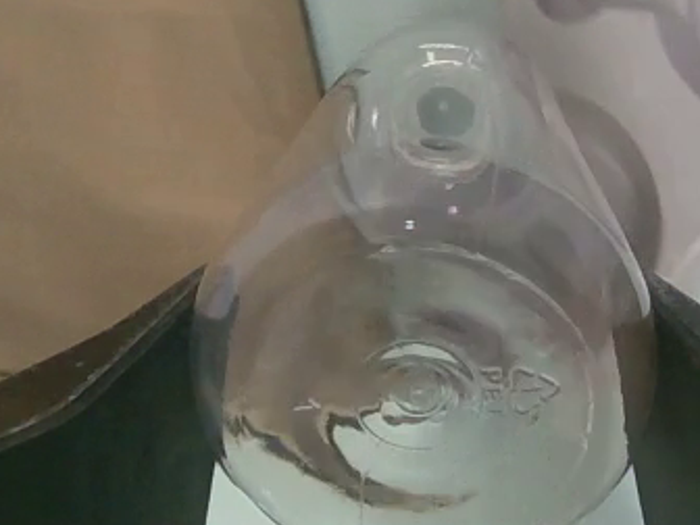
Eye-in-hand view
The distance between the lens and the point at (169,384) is 0.11 meters.
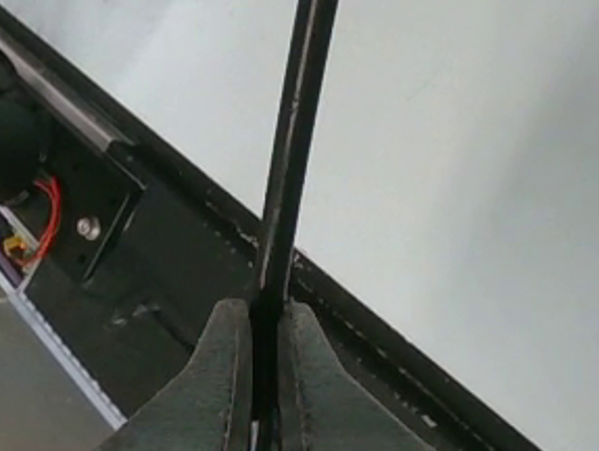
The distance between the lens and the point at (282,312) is 0.13 meters.
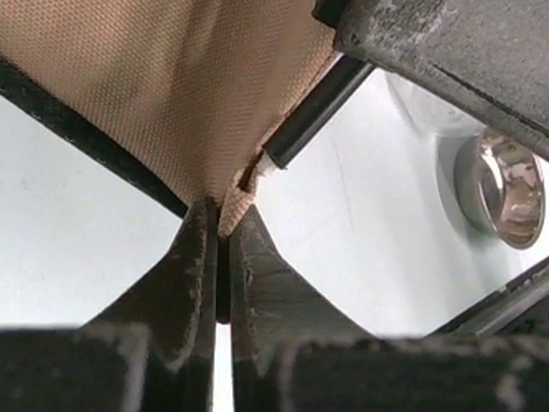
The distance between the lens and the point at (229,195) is 0.13 meters.
